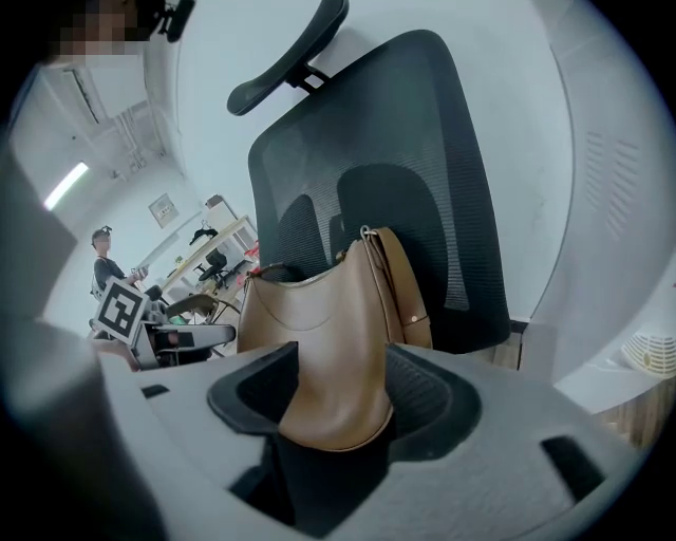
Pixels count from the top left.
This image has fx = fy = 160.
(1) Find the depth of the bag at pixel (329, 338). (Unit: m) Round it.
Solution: approximately 0.18 metres
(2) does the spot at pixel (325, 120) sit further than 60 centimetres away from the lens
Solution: no
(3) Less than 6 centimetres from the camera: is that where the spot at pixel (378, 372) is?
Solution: no
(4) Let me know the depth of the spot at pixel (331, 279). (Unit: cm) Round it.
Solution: approximately 21 centimetres
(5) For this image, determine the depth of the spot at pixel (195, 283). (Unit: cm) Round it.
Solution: approximately 243 centimetres
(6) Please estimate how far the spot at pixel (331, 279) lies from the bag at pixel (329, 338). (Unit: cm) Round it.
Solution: approximately 8 centimetres
